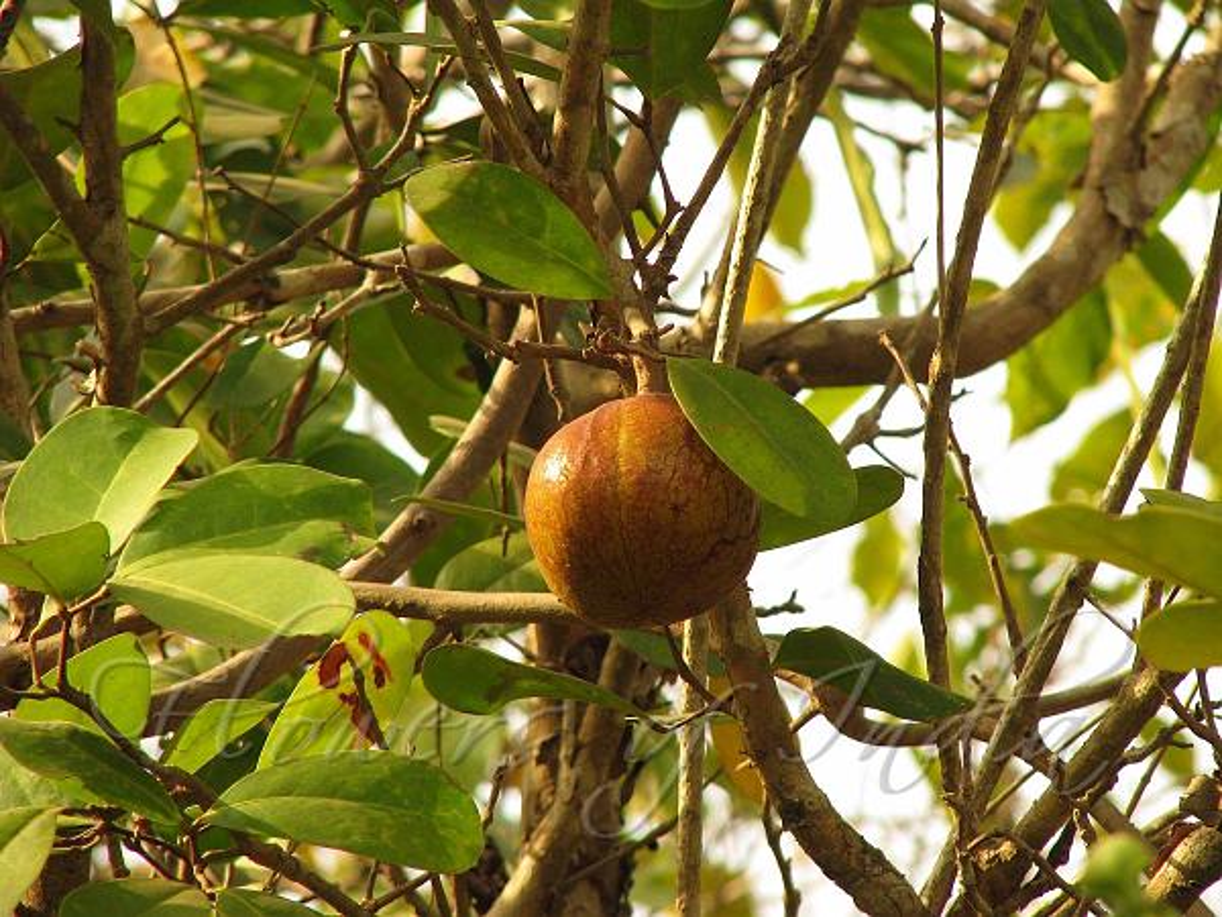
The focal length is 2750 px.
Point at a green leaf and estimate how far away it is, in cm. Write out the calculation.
Position in the image: (359, 810)
Edge pixels: (225, 791), (481, 828)
Apparent span = √((481 − 225)² + (828 − 791)²) = 259 px
True span ≈ 10.3 cm
Distance = focal length × true span / apparent span = 2750 × 10.3 / 259 = 109.4 cm
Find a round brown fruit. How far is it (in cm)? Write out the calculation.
Position in the image: (638, 516)
Edge pixels: (550, 439), (724, 594)
Apparent span = √((724 − 550)² + (594 − 439)²) = 233 px
True span ≈ 9.1 cm
Distance = focal length × true span / apparent span = 2750 × 9.1 / 233 = 107.4 cm
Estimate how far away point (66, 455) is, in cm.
116.1
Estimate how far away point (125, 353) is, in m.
1.330
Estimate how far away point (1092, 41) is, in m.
1.329
